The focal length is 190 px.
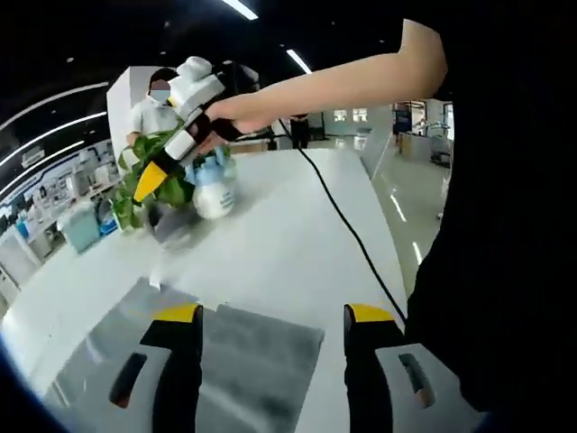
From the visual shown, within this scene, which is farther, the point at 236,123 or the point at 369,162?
the point at 369,162

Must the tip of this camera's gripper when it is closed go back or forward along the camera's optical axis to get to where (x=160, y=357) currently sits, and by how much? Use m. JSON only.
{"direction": "back", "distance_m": 0.076}

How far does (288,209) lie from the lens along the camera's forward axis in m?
0.487

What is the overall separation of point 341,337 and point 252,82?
1917 mm

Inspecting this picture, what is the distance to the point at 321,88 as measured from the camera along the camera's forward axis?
0.191 m

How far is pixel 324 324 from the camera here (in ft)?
0.665

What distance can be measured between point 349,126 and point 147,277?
6107 millimetres

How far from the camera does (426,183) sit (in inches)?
103.75

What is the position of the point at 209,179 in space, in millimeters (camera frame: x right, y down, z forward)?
(-173, -97, 442)

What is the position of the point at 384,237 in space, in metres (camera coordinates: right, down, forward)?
(0.206, 0.036, 0.337)

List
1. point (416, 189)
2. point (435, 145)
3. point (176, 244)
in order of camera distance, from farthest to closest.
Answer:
point (435, 145)
point (416, 189)
point (176, 244)

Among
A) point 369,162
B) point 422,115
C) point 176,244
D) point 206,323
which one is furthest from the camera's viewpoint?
point 422,115

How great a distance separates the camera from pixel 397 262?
0.272 metres

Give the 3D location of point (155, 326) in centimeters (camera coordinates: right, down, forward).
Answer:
(-6.3, 5.4, 7.0)

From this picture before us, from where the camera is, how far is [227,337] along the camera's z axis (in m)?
0.196

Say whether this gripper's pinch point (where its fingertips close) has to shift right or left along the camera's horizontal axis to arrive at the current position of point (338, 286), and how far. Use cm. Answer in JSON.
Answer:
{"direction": "right", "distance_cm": 8.7}

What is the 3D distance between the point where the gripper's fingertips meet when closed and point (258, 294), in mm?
148

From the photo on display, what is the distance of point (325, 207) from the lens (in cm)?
47.7

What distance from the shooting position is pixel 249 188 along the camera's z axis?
0.681 meters

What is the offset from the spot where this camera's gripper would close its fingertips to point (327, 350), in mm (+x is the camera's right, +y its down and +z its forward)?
(55, 94, 46)

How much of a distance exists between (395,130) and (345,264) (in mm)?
6307

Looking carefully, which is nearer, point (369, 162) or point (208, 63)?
point (208, 63)

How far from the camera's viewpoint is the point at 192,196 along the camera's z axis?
0.443 m

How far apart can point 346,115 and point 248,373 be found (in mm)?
6230

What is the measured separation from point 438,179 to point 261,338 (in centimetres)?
413.4

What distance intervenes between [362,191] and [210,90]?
1.651ft
